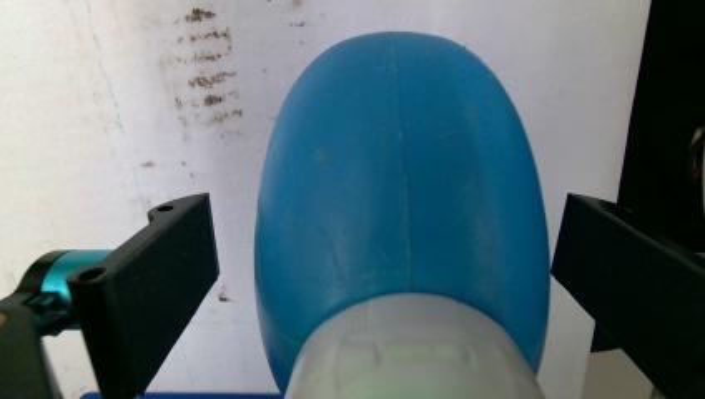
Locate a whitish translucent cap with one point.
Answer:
[416, 353]

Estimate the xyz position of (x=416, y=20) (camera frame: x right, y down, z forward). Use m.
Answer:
(0.034, -0.095, 0.191)

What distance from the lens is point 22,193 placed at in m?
0.23

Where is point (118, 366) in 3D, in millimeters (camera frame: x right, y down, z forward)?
(-41, 30, 63)

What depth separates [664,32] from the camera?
0.22 metres

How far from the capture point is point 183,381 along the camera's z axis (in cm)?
27.7

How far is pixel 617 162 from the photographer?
211 mm

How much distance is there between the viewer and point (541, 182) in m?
0.22

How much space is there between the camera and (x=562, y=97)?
0.20 m

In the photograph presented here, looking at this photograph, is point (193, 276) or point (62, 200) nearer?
point (193, 276)

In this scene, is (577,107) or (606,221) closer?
(606,221)

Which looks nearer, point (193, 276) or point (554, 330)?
point (193, 276)

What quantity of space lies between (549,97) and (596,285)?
0.15 m

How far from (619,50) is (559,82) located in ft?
0.11

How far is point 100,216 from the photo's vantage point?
235 millimetres

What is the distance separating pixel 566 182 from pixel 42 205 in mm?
332

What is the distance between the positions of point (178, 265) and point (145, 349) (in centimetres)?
1.8

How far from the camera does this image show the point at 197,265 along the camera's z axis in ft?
0.29
